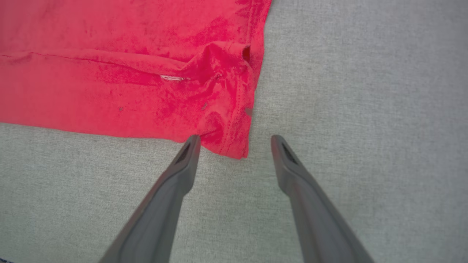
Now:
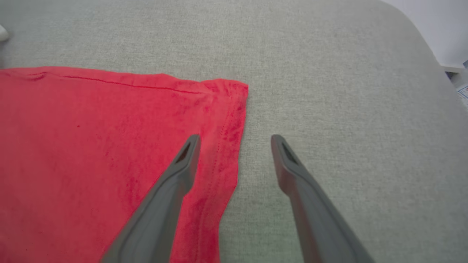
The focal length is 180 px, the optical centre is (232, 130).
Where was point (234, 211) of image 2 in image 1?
[302, 154]
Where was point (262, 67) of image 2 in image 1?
[332, 10]
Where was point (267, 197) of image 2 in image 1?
[332, 144]
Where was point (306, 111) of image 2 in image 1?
[376, 63]
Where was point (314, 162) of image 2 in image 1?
[377, 115]
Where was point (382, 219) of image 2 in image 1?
[428, 168]
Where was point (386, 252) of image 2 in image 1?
[426, 194]
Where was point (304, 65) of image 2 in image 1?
[376, 11]
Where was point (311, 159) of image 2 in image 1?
[375, 112]
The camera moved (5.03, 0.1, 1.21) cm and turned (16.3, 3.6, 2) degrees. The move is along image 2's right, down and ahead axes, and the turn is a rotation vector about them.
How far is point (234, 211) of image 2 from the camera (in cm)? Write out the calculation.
Same point in image 1: (302, 154)
Lens distortion: small
Corrected for the turn = (302, 154) rotated by (-16.3, -3.6, -2) degrees = (296, 206)
Parallax in x = 296 - 234 = 62 px
Pixels from centre = 296 - 232 = 64 px
Depth = (focal length · move right - pixels from centre · move ahead) / parallax = (180 · 5.03 - 64 · 1.21) / 62 = (905.4 - 77.44) / 62 = 827.96 / 62 = 13.4 cm
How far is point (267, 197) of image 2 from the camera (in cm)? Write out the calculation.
Same point in image 1: (332, 144)
Lens distortion: small
Corrected for the turn = (332, 144) rotated by (-16.3, -3.6, -2) degrees = (325, 193)
Parallax in x = 325 - 267 = 58 px
Pixels from centre = 325 - 232 = 93 px
Depth = (focal length · move right - pixels from centre · move ahead) / parallax = (180 · 5.03 - 93 · 1.21) / 58 = (905.4 - 112.53) / 58 = 792.87 / 58 = 13.7 cm
